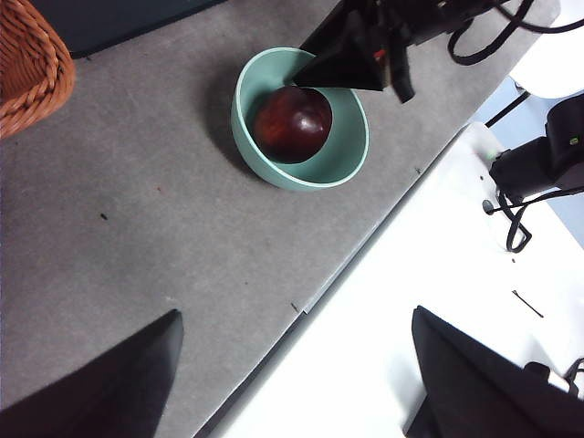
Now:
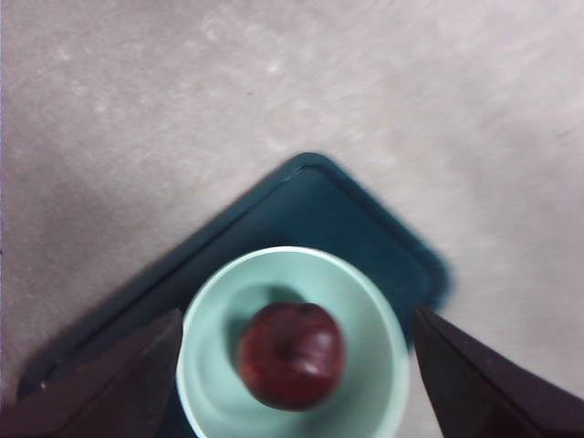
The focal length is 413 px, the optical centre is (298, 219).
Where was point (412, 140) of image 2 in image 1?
out of view
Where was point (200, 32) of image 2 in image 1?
out of view
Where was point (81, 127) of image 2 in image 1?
out of view
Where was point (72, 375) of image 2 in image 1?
on the gripper
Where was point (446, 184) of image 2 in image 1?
out of view
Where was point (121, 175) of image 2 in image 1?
out of view
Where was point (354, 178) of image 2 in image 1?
out of view
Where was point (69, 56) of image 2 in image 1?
out of view
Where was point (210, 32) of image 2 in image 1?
out of view
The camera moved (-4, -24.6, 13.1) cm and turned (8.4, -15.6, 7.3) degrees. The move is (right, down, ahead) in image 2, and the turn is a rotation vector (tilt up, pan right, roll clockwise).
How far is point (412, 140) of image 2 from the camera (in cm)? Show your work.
Same point in image 1: out of view, so can't triangulate
Estimated depth ≈ 38.7 cm
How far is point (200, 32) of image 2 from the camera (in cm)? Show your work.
Same point in image 1: out of view, so can't triangulate
Estimated depth ≈ 38.9 cm
